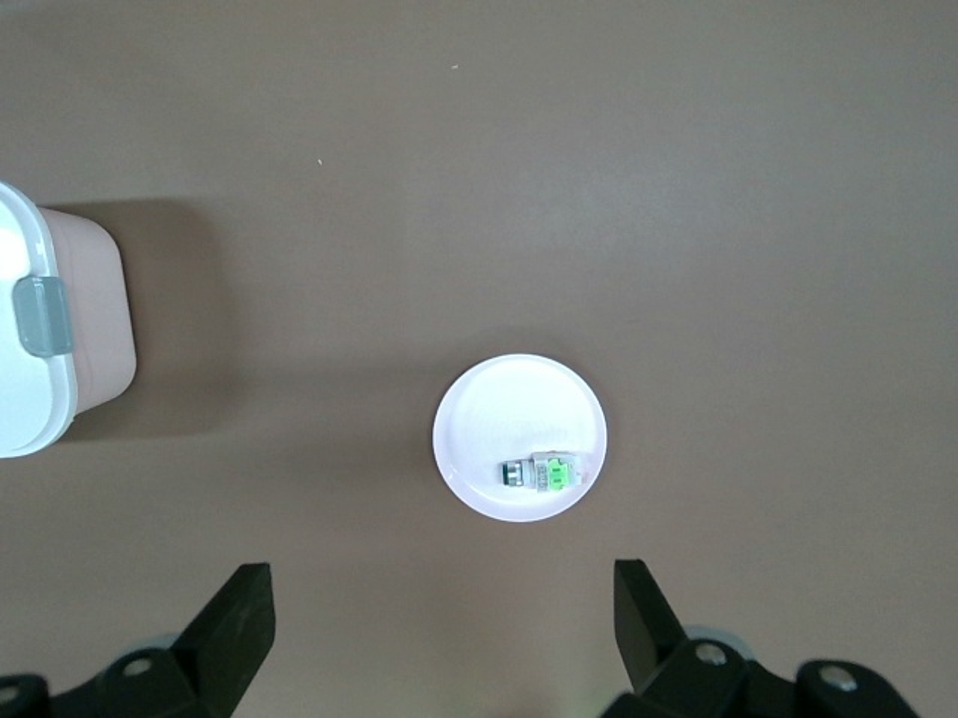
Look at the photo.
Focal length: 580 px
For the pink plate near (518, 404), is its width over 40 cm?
no
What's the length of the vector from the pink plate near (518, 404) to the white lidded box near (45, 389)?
around 42.8 cm
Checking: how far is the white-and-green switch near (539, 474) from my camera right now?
around 61.6 cm
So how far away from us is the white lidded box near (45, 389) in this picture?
around 48.1 cm
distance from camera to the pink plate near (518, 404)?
around 61.9 cm
